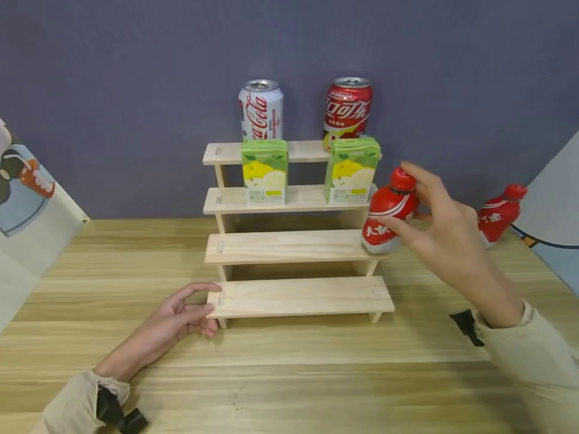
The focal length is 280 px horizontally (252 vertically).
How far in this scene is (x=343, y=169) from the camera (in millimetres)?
416

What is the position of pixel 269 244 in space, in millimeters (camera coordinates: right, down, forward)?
(-33, 51, 460)

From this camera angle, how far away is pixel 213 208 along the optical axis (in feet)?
1.456

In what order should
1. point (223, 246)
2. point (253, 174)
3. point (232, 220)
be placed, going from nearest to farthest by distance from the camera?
point (253, 174) < point (223, 246) < point (232, 220)

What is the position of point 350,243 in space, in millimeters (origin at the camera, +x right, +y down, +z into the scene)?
(99, 49, 467)

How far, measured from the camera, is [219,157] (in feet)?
1.500

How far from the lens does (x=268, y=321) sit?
1.559 ft

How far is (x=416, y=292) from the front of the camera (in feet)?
1.710

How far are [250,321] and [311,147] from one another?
0.353 metres

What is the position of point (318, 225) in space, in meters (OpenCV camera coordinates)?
(0.065, 0.022, 0.645)

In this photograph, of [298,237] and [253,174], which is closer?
[253,174]

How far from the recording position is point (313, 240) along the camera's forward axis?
1.540ft

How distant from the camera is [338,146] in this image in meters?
0.398

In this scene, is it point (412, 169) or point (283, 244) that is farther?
point (283, 244)

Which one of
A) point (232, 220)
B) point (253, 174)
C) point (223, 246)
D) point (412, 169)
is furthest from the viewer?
point (232, 220)

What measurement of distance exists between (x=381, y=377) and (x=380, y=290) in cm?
13.7

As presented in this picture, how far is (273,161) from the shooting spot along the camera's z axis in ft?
1.302

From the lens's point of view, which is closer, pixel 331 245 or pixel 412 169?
pixel 412 169

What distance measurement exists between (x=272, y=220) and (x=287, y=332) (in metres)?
0.278

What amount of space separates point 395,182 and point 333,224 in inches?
12.10

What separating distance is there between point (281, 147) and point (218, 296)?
0.910ft

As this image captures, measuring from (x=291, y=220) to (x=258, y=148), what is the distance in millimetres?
293

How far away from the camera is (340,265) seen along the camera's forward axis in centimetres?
59.8
